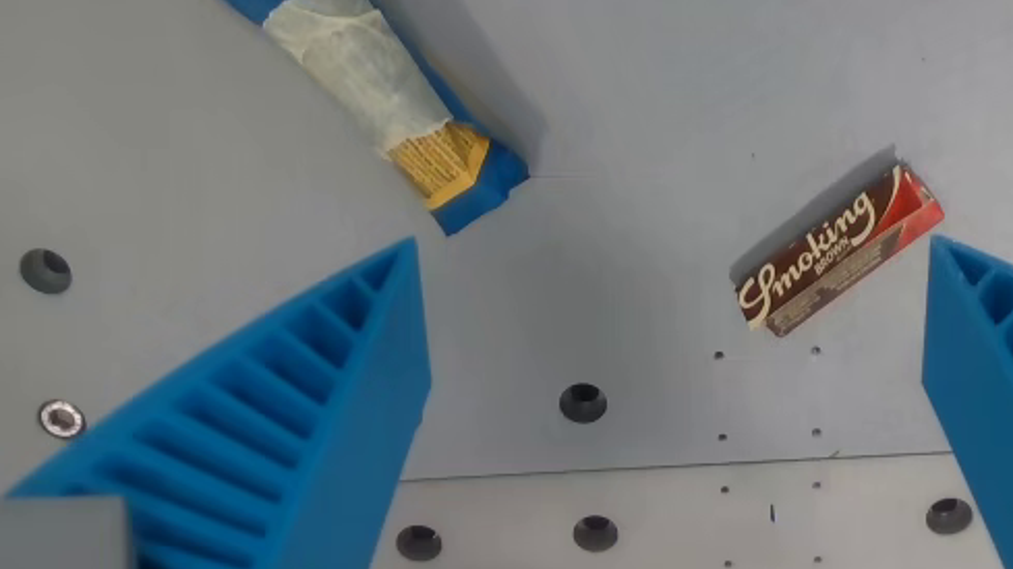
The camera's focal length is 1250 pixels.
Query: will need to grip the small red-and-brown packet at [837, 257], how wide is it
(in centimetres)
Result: That'd be about 2.5 centimetres.
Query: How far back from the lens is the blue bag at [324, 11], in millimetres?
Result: Somewhere near 378 millimetres.
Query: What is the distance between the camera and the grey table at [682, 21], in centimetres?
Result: I'd say 41.2 centimetres.
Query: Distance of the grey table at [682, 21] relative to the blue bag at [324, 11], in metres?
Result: I get 0.113 metres.
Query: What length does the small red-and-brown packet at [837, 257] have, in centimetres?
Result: About 7.6 centimetres.
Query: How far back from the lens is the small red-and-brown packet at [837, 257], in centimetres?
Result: About 42.5 centimetres.
